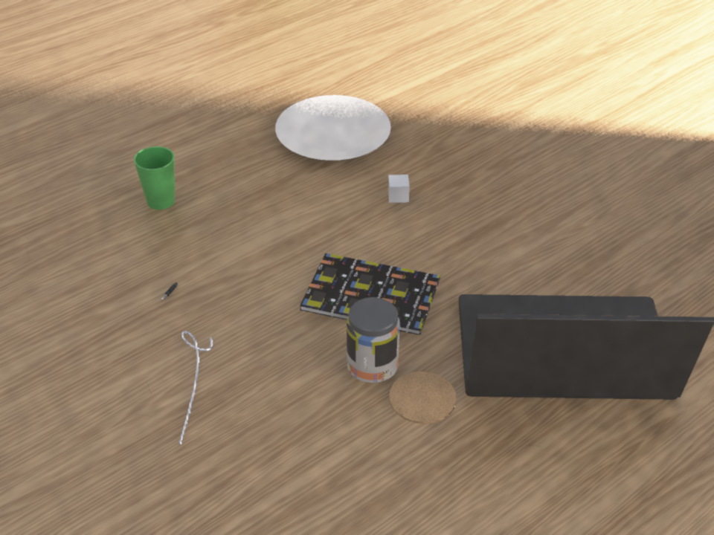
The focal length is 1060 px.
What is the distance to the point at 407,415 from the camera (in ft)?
5.046

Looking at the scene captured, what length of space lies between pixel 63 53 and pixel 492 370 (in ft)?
4.303

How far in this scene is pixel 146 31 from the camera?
2.389 m

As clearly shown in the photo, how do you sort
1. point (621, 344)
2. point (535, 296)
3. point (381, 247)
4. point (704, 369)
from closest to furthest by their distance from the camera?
point (621, 344) → point (704, 369) → point (535, 296) → point (381, 247)

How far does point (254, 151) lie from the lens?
204.1cm

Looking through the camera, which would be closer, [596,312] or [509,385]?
[509,385]

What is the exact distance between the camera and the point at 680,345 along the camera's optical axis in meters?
1.453

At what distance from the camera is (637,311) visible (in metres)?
1.690

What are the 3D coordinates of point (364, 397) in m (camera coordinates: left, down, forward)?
(-0.012, 0.192, 1.570)

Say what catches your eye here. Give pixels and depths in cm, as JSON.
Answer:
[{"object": "jar", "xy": [372, 339], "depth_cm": 152.7}]

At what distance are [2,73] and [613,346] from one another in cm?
146.1

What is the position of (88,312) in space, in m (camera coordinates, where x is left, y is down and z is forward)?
(0.432, 0.072, 1.705)

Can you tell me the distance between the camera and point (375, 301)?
156.1 cm

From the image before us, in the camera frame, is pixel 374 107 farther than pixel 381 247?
Yes

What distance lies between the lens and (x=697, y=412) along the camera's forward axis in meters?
1.548

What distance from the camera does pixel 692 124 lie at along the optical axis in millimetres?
2111

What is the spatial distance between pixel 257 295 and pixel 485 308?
0.371 m

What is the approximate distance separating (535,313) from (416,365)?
0.715ft
